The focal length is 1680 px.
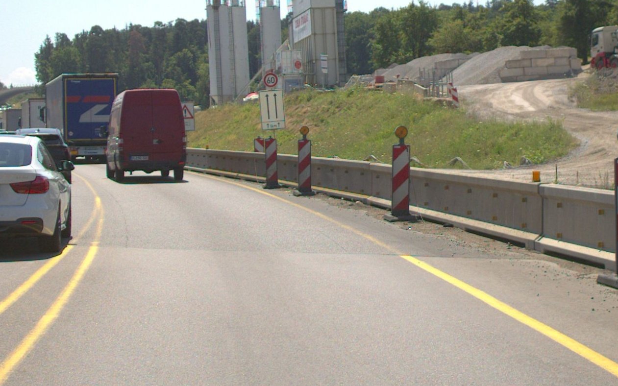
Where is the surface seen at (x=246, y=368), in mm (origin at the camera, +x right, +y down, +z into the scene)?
(-400, 1125, 10857)

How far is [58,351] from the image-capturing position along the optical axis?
11.8 m

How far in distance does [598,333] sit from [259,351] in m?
2.61

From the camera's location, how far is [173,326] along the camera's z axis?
13185 mm

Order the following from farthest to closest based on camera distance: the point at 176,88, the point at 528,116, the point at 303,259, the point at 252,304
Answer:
the point at 528,116 → the point at 176,88 → the point at 303,259 → the point at 252,304

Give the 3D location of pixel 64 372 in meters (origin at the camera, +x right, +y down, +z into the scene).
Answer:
(-1.57, 1.14, 10.81)

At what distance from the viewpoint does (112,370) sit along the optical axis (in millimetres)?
10938

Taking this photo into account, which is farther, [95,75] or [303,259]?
[95,75]

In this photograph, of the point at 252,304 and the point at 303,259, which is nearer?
the point at 252,304

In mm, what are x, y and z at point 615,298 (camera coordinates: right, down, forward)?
(2726, 935, 14928)

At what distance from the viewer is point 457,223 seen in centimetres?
2556

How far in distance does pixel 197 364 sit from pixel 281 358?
0.57 m

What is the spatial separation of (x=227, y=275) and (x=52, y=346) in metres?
5.69

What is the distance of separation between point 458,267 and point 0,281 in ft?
16.0

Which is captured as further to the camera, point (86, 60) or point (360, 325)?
point (86, 60)

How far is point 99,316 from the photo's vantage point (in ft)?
46.1

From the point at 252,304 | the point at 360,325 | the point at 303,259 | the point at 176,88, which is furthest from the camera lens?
the point at 176,88

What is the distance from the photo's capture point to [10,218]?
19546 mm

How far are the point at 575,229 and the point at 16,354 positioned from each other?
356 inches

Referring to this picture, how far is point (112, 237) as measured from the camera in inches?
950

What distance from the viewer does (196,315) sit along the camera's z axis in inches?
552

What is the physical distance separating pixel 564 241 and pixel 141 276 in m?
4.96

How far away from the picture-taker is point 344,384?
33.1 ft
